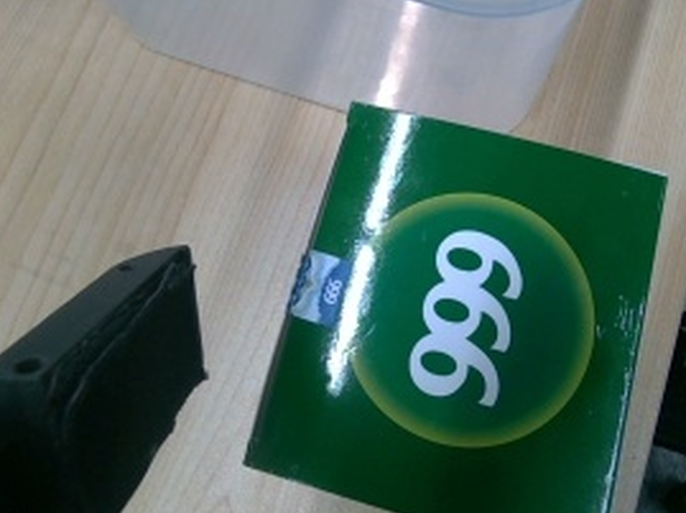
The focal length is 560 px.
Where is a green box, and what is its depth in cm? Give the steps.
Pixel: (445, 401)
Edge pixels: (296, 287), (630, 370)
Span in the image = √((630 − 296)² + (370 − 287)²) = 344 px
Actual span ≈ 7.3 cm
Depth = focal length × actual span ÷ span in the image = 560 × 7.3 ÷ 344 = 11.9 cm
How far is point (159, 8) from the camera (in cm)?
18.5
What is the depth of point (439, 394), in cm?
11.5
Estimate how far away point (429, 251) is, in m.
0.122
